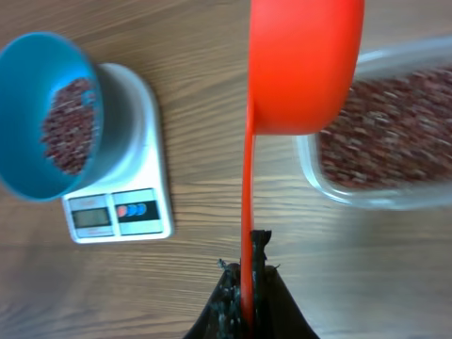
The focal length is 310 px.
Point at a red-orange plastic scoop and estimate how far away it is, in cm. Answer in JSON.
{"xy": [304, 31], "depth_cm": 8.9}
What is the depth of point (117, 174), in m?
0.360
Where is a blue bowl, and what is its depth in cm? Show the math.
Location: (40, 61)
Opposite edges: (42, 32), (42, 200)
Size in pixels = 200 - 32 = 168 px
True size ≈ 16.7 cm
Depth = focal length · true size / size in pixels = 310 · 16.7 / 168 = 30.8 cm
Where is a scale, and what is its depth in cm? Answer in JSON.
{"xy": [118, 210], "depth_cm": 37.7}
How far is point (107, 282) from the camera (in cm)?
41.0
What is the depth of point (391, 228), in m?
0.297
